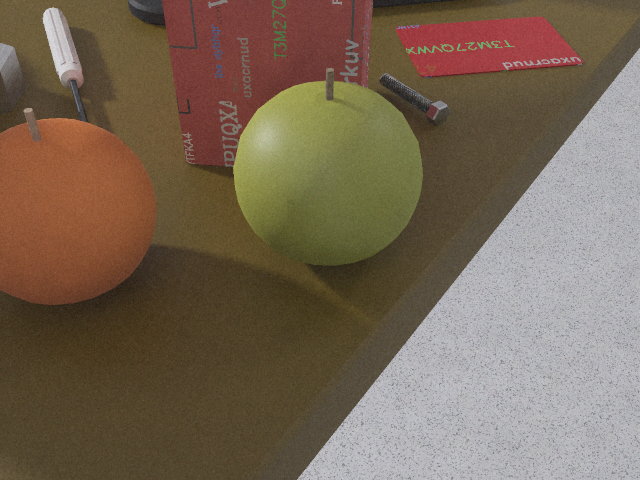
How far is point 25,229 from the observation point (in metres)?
0.203

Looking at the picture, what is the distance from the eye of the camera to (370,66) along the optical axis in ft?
1.182

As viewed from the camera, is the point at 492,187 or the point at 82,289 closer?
the point at 82,289

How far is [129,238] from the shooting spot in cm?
22.0

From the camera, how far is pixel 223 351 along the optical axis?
0.744 ft

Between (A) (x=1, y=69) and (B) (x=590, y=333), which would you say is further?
(B) (x=590, y=333)

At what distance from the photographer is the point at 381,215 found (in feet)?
0.732

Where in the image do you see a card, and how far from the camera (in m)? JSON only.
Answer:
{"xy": [486, 47], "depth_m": 0.374}

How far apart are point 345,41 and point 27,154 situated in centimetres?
11.4

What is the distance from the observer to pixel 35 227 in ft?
0.667

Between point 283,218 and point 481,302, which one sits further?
point 481,302

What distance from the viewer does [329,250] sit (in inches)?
8.97

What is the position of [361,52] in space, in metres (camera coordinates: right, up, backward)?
(0.015, 0.067, -0.255)

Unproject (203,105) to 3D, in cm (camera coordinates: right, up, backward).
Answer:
(-4.5, 5.2, -27.8)

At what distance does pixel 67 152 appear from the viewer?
21.1cm

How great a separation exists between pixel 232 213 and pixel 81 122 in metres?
0.069

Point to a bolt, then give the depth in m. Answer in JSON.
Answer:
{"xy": [417, 100], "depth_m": 0.325}

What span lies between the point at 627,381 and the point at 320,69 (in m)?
1.100

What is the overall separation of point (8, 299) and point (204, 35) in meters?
0.115
